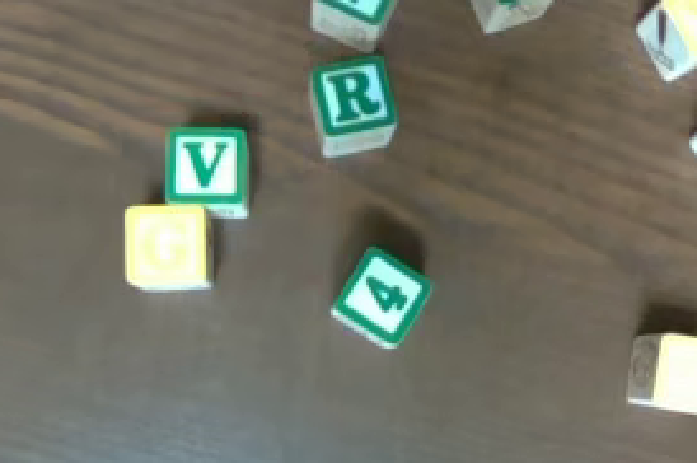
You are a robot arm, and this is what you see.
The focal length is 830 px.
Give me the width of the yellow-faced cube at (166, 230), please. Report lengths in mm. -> 31 mm wide.
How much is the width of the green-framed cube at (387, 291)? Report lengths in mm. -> Maybe 29 mm.
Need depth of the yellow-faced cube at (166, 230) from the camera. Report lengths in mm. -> About 320 mm.
